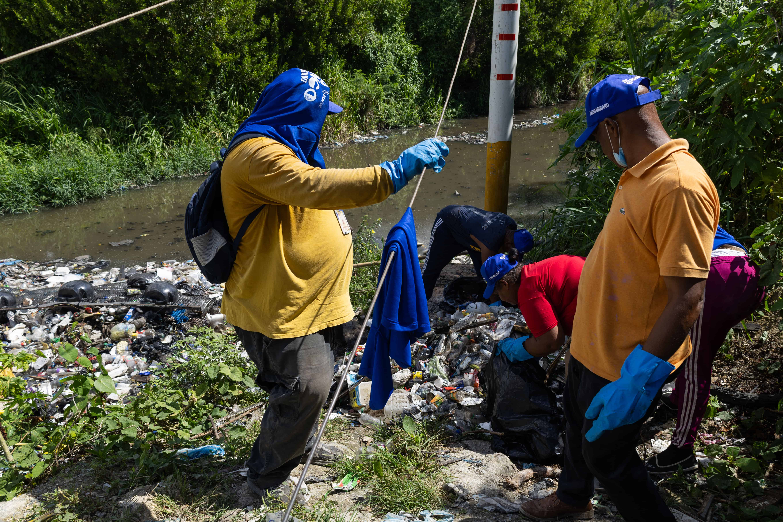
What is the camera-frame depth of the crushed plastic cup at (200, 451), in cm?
281.1
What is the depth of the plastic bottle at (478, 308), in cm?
428.1
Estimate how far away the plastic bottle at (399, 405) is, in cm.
322.1
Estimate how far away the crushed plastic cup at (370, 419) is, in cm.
316.0
